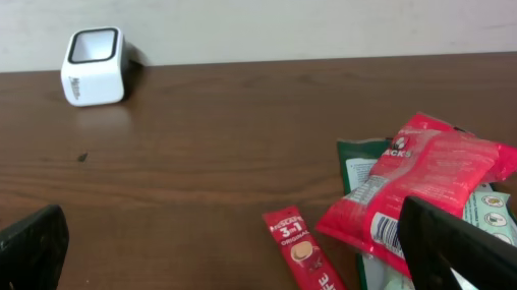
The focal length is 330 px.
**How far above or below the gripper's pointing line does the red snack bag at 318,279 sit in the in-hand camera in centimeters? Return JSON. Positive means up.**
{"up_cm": -14.0}

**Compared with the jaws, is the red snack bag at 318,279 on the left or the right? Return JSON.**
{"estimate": "right"}

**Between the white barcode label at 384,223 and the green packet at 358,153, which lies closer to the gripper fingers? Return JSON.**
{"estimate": "white barcode label"}

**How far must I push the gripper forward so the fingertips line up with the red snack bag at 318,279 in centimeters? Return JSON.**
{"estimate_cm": 9.5}

